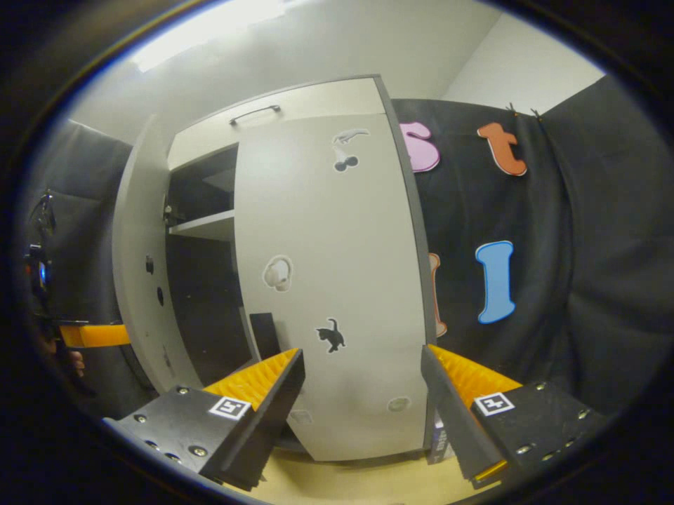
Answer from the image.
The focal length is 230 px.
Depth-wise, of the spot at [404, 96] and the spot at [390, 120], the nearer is the spot at [390, 120].
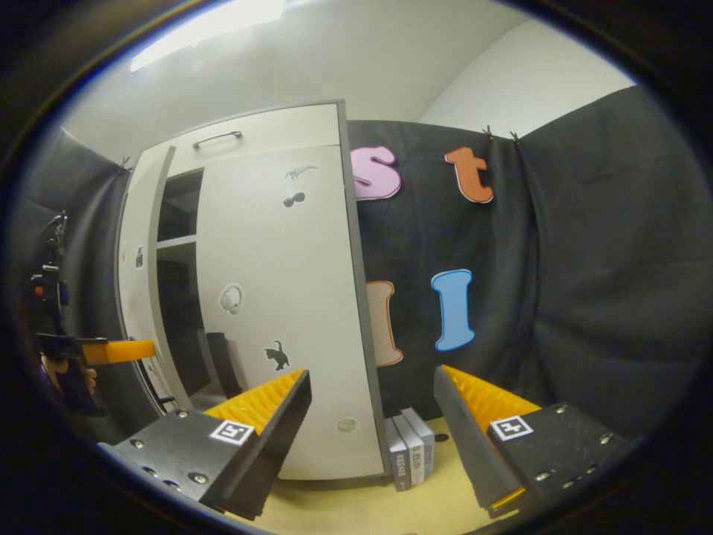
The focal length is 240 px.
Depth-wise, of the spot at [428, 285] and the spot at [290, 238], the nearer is the spot at [290, 238].
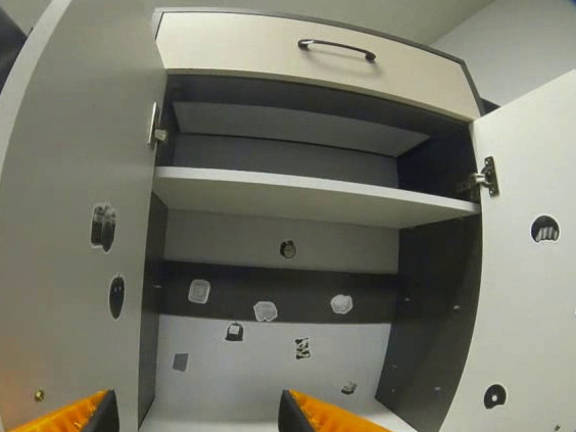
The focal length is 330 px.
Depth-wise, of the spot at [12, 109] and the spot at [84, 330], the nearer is the spot at [12, 109].
